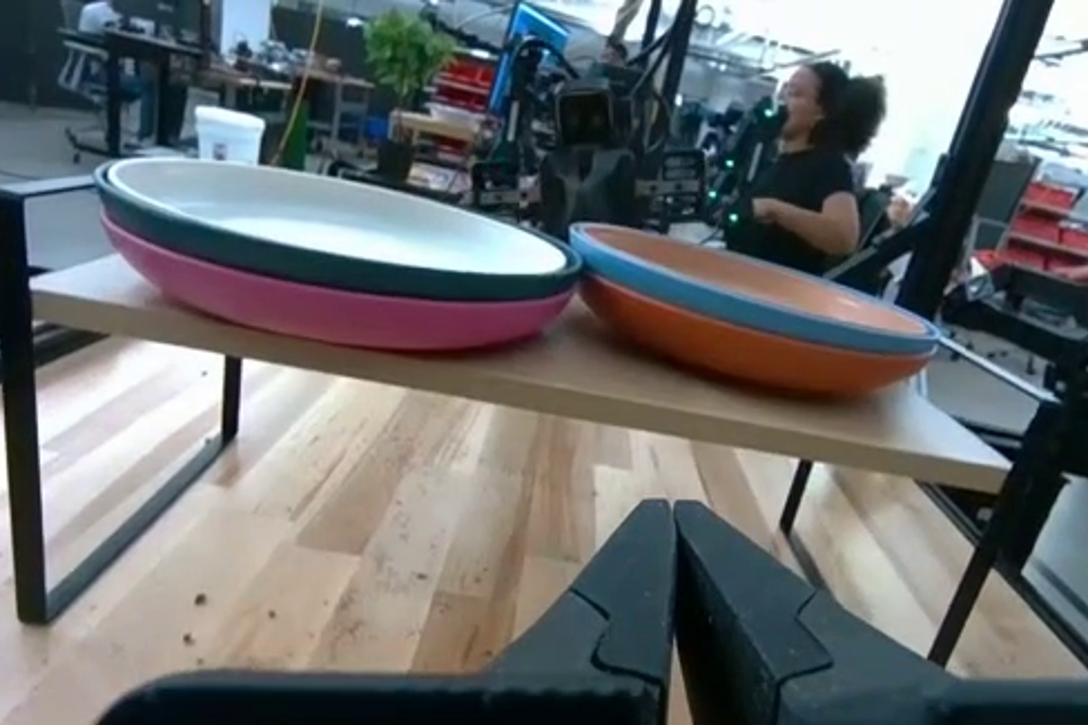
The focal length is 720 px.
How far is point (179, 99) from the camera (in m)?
4.76
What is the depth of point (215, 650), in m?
0.31
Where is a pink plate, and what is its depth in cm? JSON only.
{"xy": [333, 315], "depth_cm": 24.4}
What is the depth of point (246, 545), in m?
0.38
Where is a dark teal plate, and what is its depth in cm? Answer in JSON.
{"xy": [288, 246], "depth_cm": 22.9}
